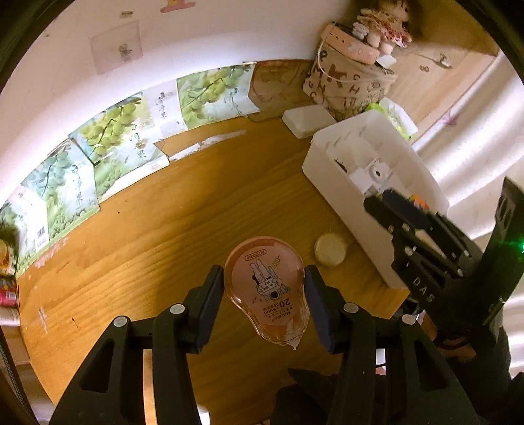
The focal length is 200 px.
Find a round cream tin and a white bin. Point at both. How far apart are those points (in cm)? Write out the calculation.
Round cream tin: at (331, 250), depth: about 30.0 cm
White bin: at (341, 196), depth: about 29.4 cm
Gap across the image: about 8.5 cm
Depth gap = 30.0 - 29.4 = 0.6 cm
Distance = sqrt(gap across the image^2 + depth gap^2) = sqrt(8.5^2 + 0.6^2) = 8.5 cm
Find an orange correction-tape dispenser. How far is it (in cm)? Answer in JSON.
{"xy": [267, 289], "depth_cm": 10.7}
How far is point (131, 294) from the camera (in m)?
0.236
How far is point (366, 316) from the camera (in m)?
0.067
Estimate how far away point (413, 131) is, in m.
0.361
